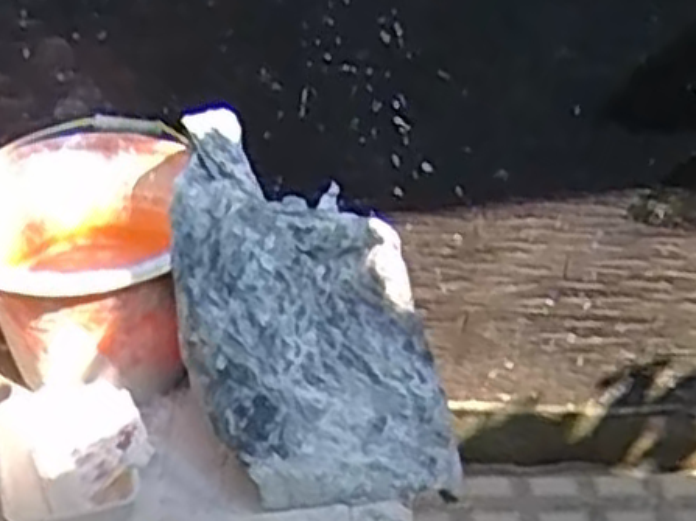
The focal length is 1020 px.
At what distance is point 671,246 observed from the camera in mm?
1297

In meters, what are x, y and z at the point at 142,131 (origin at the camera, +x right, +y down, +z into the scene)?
(-0.212, -0.133, 1.047)

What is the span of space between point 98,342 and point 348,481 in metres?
0.258

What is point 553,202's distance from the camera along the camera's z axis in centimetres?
125.6

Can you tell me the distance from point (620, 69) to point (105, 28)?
0.563m

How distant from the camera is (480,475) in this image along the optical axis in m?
1.493

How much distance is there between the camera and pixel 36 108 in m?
1.145

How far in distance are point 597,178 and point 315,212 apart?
44.0 centimetres

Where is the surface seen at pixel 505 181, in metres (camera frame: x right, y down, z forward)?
(0.190, -0.096, 1.245)

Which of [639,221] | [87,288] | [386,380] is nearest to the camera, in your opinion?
[87,288]

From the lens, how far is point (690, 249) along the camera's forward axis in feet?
4.257

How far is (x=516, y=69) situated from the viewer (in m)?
1.158

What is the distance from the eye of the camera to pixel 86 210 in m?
1.078

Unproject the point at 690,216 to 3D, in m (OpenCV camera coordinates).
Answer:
(0.418, -0.053, 1.267)

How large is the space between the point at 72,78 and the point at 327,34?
28.7 cm

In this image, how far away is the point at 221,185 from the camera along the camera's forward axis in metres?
0.910

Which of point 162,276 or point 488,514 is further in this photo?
point 488,514

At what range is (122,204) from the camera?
42.23 inches

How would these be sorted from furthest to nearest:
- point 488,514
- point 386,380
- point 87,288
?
point 488,514
point 386,380
point 87,288

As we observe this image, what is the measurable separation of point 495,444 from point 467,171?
17.67 inches

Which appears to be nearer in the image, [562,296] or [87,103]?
[87,103]

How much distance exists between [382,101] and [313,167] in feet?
0.358
